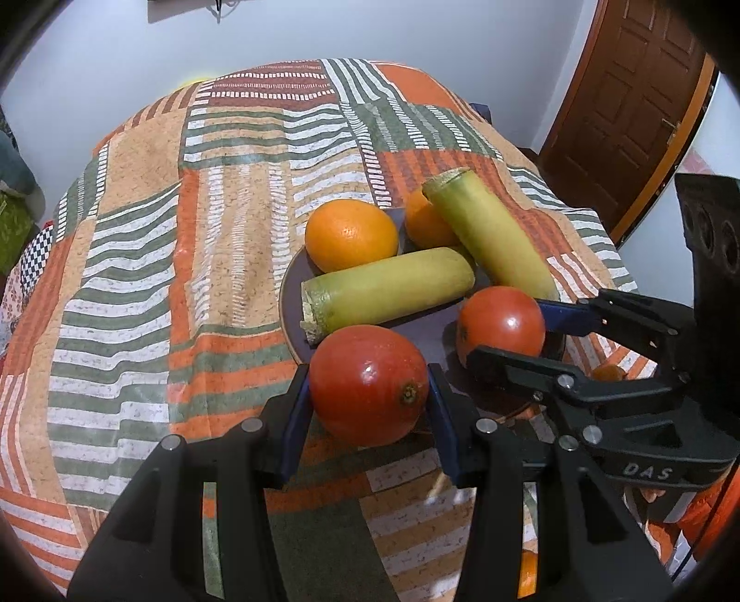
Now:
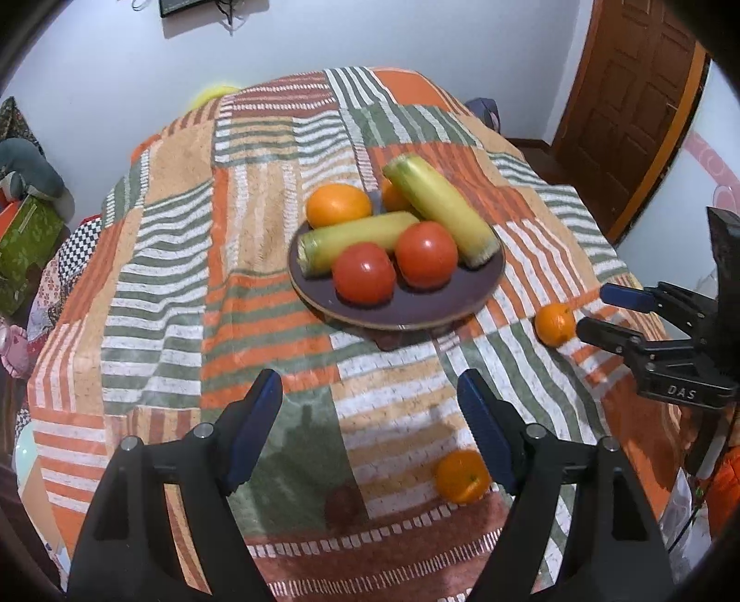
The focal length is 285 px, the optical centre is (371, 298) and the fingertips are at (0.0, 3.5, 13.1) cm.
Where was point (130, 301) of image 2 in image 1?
[75, 354]
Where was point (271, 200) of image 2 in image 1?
[254, 215]
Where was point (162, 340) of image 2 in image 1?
[118, 417]
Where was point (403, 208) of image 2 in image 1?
[441, 241]
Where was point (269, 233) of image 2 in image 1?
[252, 266]
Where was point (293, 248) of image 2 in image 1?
[290, 294]
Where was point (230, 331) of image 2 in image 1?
[205, 424]
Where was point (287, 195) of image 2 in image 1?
[276, 209]
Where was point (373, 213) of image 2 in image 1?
[400, 246]
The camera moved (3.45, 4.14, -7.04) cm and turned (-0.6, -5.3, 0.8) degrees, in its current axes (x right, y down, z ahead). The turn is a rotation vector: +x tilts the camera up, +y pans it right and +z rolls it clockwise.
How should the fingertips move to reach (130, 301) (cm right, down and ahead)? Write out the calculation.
Match in image 1: (75, 354)
Lens distortion: too large to triangulate
Estimated depth: about 21.2 cm
Right of the camera: about -24.5 cm
Down from the camera: about 0.2 cm
From the fingertips = (right, down, depth) - fingertips = (-24.5, 0.2, 21.2) - (0.0, 3.5, 13.1) = (-24.5, -3.3, 8.1) cm
Between the fingers? no
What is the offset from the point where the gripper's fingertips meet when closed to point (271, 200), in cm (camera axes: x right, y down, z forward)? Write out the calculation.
Match in image 1: (254, 215)
Lens distortion: too large to triangulate
Estimated depth: about 29.4 cm
Right of the camera: about -11.2 cm
Down from the camera: about -11.1 cm
From the fingertips = (right, down, depth) - fingertips = (-11.2, -11.1, 29.4) - (0.0, 3.5, 13.1) = (-11.2, -14.6, 16.3) cm
Between the fingers? no
